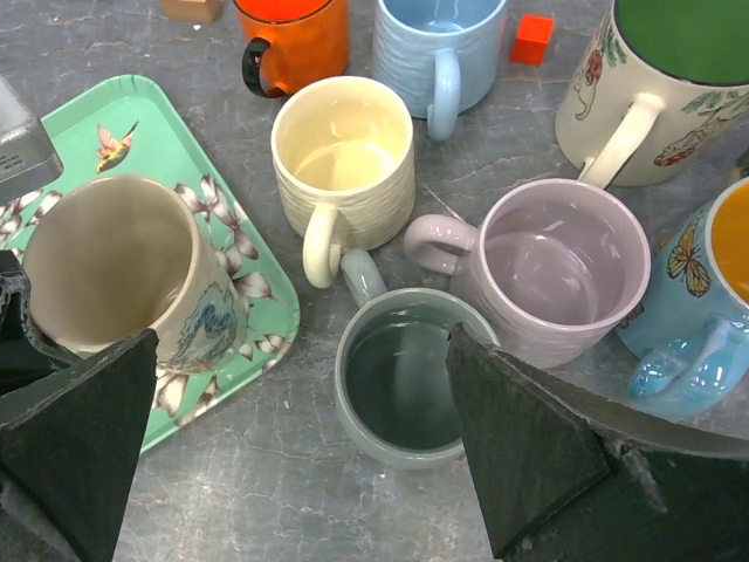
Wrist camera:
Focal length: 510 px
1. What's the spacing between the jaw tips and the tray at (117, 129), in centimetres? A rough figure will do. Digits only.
38
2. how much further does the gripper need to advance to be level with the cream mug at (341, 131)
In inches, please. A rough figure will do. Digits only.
10
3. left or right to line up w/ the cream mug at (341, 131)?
right
